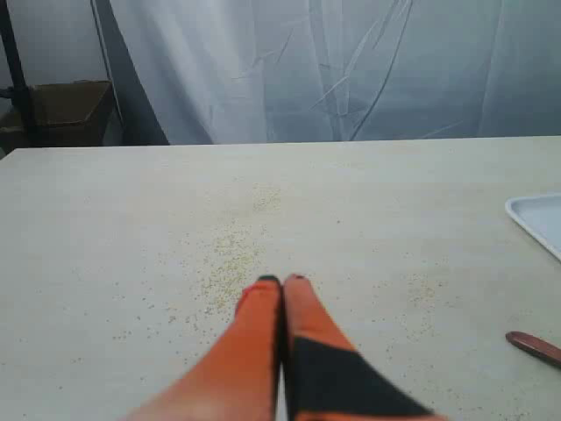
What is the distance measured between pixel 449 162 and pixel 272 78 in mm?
347

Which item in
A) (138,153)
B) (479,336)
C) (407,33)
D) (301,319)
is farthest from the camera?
(407,33)

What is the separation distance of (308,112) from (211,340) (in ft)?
1.799

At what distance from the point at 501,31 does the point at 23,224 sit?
2.493 feet

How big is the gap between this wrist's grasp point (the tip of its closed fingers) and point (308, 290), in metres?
0.018

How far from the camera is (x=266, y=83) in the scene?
78.7cm

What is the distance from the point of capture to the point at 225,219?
49.3 centimetres

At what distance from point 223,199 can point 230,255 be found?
0.114 m

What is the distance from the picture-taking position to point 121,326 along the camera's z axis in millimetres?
358

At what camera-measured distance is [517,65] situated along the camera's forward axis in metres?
0.744

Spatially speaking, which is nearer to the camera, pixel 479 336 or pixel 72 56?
pixel 479 336

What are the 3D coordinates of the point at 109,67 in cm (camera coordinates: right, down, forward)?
(-37.4, -27.1, 95.8)

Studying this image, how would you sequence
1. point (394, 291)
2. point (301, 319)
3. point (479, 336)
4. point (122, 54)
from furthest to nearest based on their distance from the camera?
point (122, 54) > point (394, 291) > point (479, 336) > point (301, 319)

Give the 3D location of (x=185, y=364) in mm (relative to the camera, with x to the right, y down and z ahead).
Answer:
(-70, 129, 324)

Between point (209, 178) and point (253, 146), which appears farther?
point (253, 146)

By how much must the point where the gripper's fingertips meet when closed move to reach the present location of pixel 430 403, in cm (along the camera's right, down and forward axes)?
(10.0, 11.1, 17.2)

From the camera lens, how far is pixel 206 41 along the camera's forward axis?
0.760 meters

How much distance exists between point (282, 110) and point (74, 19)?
497 millimetres

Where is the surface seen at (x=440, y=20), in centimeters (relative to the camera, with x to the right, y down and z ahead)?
(26.7, -28.2, 72.2)

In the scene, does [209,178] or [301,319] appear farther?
[209,178]

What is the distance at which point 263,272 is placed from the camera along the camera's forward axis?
1.351ft

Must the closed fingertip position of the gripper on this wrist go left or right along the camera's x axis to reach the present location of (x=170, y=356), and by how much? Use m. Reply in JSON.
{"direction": "left", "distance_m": 0.084}

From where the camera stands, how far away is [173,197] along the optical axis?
540mm

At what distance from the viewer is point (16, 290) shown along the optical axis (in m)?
0.400

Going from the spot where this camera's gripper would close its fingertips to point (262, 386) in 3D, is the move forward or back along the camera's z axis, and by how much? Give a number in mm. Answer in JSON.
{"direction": "back", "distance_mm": 52}

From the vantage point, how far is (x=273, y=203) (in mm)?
521

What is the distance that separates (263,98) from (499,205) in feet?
1.483
